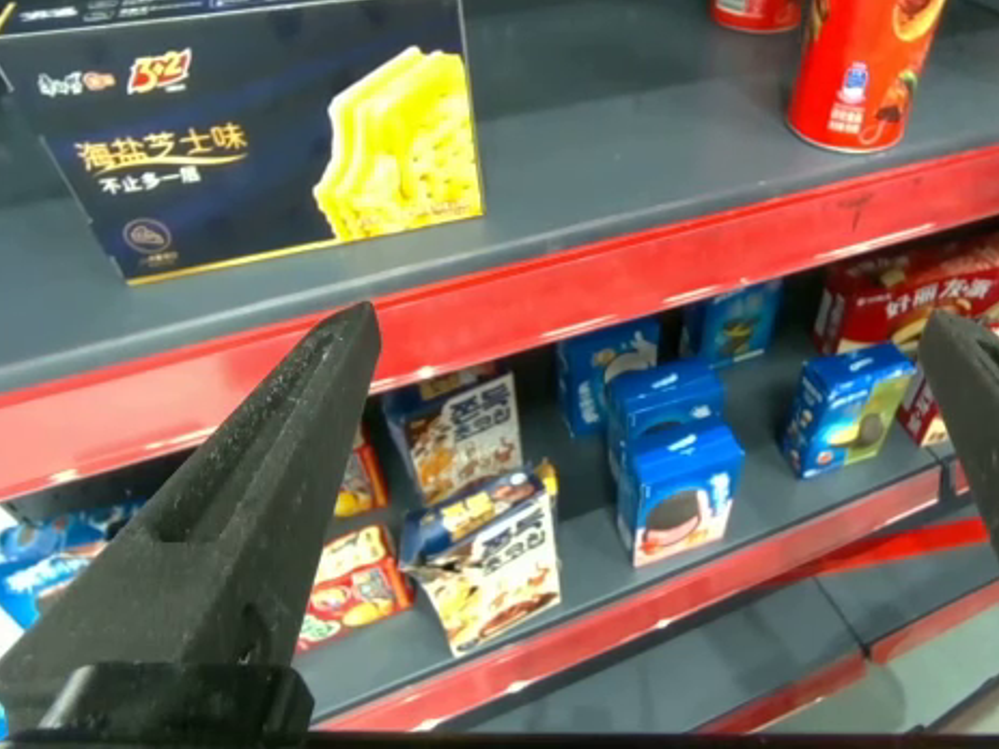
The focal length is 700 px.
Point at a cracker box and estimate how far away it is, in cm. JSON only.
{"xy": [246, 106], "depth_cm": 20.2}
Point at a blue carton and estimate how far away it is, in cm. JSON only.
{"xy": [730, 321], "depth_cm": 77.7}
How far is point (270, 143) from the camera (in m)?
0.212
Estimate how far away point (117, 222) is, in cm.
20.4
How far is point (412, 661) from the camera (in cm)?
58.6
